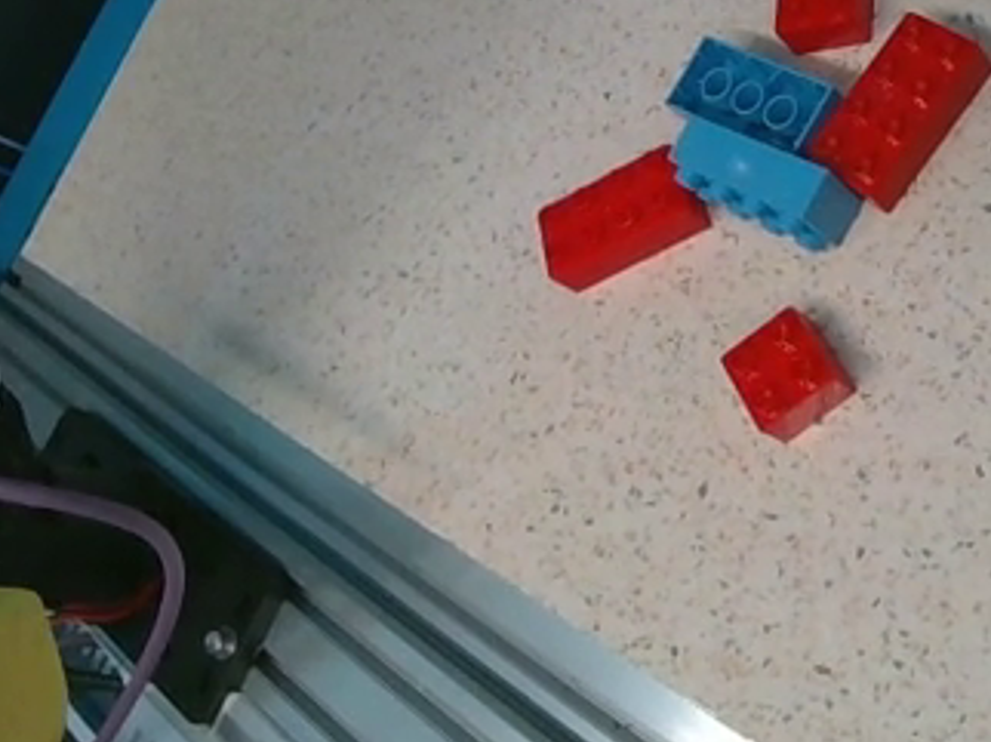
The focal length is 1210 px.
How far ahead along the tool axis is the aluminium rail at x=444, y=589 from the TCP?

The aluminium rail at x=444, y=589: 28.4 cm.

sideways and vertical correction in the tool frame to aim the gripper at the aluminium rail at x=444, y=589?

Go 7.6 cm to the left and 27.0 cm down.

